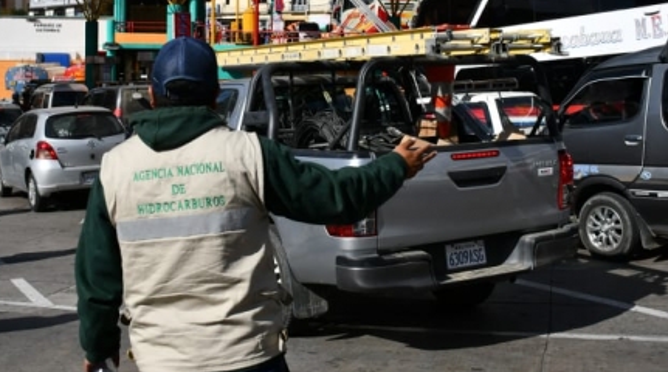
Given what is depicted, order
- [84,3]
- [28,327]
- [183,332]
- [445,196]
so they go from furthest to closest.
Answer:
[84,3] > [28,327] > [445,196] > [183,332]

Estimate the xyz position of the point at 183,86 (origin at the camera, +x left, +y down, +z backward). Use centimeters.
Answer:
(45, -30, -283)

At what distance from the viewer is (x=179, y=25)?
826 inches

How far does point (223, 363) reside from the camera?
106 inches

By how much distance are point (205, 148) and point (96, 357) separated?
763 millimetres

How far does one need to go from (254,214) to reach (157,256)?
12.1 inches

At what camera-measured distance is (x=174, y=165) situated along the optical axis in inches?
107

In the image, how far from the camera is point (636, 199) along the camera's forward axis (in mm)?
9664

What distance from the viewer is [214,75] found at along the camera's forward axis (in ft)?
9.55

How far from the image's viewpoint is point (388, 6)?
45.4 metres

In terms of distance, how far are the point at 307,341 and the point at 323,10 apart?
73278 millimetres

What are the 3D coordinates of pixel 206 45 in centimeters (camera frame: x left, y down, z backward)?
(40, -44, -298)

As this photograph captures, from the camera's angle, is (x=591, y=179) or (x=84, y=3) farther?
(x=84, y=3)

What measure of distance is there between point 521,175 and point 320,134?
1.65 metres

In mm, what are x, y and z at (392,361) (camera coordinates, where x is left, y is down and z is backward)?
(-391, 1170, -6357)

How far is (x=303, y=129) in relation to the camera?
729cm

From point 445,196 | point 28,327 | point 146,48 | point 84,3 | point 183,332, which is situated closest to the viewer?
point 183,332

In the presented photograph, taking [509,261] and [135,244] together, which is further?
[509,261]

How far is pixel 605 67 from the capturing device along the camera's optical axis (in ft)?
33.9

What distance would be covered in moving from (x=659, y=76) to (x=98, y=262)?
26.1 ft

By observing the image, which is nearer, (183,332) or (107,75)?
(183,332)

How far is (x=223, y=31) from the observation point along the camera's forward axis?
40.0 metres

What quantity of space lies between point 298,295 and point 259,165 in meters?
3.59
